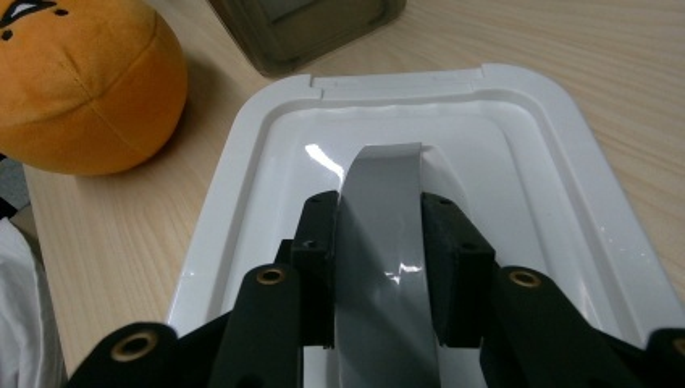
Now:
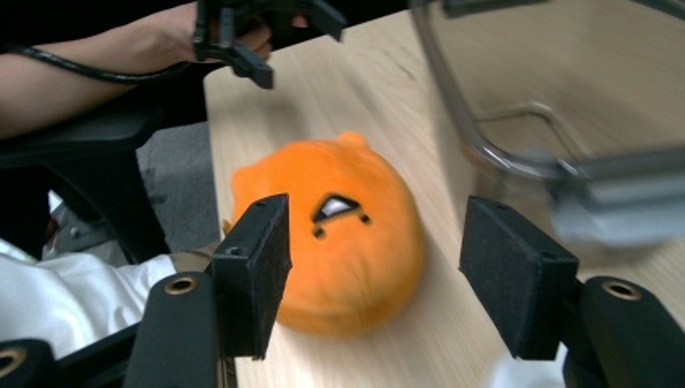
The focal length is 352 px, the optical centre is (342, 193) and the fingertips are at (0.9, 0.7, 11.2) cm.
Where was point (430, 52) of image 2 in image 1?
out of view
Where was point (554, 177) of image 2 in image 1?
out of view
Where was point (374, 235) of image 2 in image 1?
[72, 23]
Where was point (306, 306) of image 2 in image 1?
[23, 115]
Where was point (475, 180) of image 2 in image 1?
out of view
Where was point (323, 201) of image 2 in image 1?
[11, 7]
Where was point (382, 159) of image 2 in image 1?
out of view
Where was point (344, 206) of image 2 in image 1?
[32, 5]
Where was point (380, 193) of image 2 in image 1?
out of view
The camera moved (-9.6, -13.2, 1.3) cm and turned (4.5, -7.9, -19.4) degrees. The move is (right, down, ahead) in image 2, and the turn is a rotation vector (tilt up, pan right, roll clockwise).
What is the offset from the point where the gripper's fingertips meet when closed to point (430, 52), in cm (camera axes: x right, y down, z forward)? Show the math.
Match in image 1: out of view, so can't triangulate
Depth by eye ~ 23.0 cm
Right of the camera = (x - centre x) * depth / focal length = (430 - 342) * 23.0 / 352 = 5.8 cm
Down from the camera = (y - centre y) * depth / focal length = (52 - 193) * 23.0 / 352 = -9.2 cm
From the fingertips = (right, down, depth) - fingertips = (5.8, -9.2, 23.0) - (0.9, 0.7, 11.2) = (4.9, -9.9, 11.8) cm
Between the fingers? no
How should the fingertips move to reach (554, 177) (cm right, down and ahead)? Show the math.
Match in image 1: out of view, so can't triangulate
Depth by eye ~ 14.7 cm
Right of the camera = (x - centre x) * depth / focal length = (554 - 342) * 14.7 / 352 = 8.9 cm
Down from the camera = (y - centre y) * depth / focal length = (177 - 193) * 14.7 / 352 = -0.7 cm
From the fingertips = (right, down, depth) - fingertips = (8.9, -0.7, 14.7) - (0.9, 0.7, 11.2) = (8.0, -1.4, 3.5) cm
Between the fingers? no
